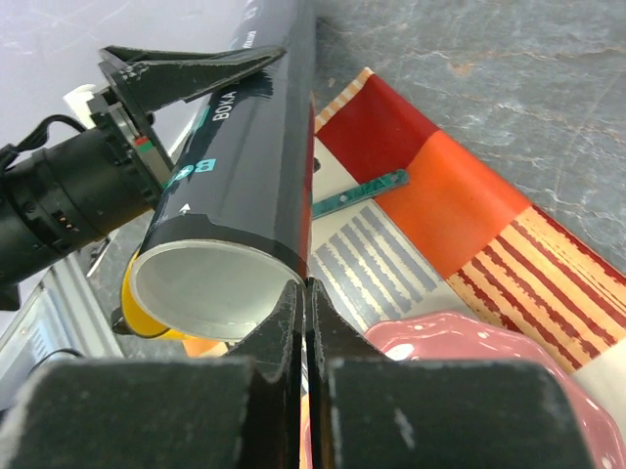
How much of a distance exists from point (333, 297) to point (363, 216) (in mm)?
74

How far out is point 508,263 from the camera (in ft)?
0.856

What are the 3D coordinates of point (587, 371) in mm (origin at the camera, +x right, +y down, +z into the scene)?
(166, 82, 227)

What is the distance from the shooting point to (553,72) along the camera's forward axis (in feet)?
0.935

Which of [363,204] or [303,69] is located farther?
[363,204]

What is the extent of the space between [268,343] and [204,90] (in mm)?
145

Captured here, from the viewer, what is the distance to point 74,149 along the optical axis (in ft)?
0.673

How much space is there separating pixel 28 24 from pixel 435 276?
464 mm

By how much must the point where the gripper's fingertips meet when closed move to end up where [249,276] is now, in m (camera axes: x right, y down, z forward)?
(-0.024, -0.003, 0.013)

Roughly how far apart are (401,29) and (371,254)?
0.221 metres

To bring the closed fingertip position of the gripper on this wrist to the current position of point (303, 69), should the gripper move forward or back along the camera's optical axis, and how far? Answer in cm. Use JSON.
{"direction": "forward", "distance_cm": 8.0}

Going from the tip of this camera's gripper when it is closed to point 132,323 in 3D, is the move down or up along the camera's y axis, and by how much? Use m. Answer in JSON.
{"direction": "down", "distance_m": 0.052}

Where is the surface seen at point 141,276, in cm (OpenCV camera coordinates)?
(-6.2, 1.5, 14.0)

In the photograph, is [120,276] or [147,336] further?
[120,276]

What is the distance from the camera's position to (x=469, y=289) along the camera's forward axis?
0.888 ft

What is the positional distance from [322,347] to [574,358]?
22.3cm

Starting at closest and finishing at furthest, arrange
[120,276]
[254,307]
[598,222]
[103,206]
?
[254,307]
[103,206]
[598,222]
[120,276]

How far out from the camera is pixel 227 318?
0.547 ft

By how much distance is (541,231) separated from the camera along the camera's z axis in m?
0.250

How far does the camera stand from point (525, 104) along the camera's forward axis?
0.947 ft

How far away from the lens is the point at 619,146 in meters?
0.252

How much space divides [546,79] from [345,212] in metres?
0.184

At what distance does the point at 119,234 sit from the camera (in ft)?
1.639

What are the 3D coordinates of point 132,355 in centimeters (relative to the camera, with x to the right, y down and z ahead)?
(-20.0, 13.4, 42.5)

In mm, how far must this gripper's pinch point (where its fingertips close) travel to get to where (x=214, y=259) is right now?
41

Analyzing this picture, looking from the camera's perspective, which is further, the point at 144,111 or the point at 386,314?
the point at 386,314

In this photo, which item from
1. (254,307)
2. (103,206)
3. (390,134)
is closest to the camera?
(254,307)
